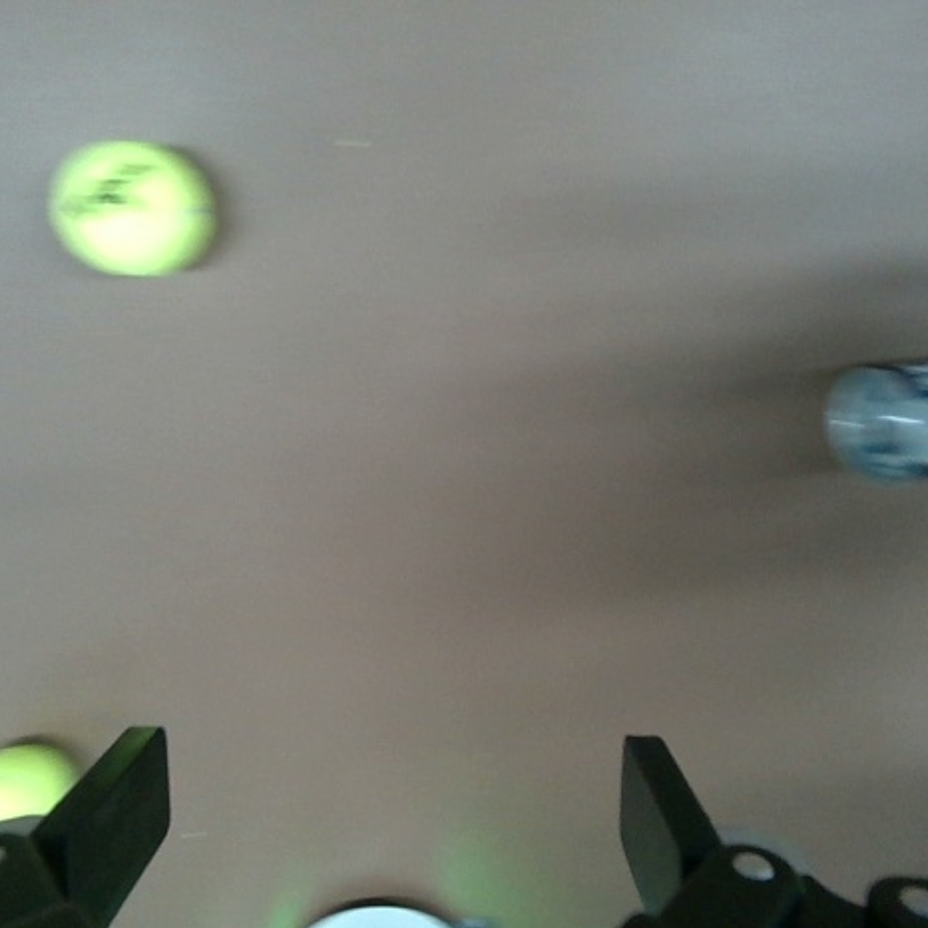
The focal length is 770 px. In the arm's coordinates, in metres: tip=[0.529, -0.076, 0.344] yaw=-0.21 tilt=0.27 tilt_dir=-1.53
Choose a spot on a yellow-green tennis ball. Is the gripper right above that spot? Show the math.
Yellow-green tennis ball: at (130, 204)
Spot straight below the gripper: (387, 396)
Gap right in the image ≈ -0.123 m
Gap up in the image ≈ 0.119 m
Image right, in the arm's axes = (cos(yaw), sin(yaw)) = (cos(-0.21), sin(-0.21)) = (0.978, -0.208)
Image up, in the arm's axes = (-sin(yaw), cos(yaw)) = (0.208, 0.978)
Move = gap right × image right + gap up × image up = -0.123 × (0.978, -0.208) + 0.119 × (0.208, 0.978) = (-0.096, 0.142) m
New position = tip + move = (0.529, -0.076) + (-0.096, 0.142) = (0.433, 0.066) m
Length of the move = √((-0.096)² + 0.142²) = 0.171 m
Lined up (within 0.02 m)? 0.171 ≥ 0.02, so no
